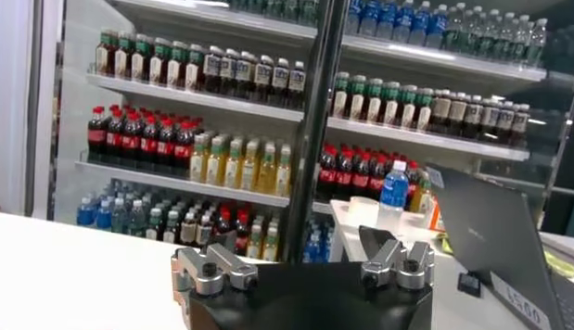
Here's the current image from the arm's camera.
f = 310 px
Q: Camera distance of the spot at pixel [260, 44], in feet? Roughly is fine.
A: ~5 ft
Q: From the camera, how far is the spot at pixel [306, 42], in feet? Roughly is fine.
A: ~4 ft
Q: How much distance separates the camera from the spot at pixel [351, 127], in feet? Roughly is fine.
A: ~4 ft
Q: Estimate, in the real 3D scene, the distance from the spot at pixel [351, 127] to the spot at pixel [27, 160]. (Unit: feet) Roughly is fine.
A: ~6 ft
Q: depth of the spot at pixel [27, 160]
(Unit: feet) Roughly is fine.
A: ~6 ft
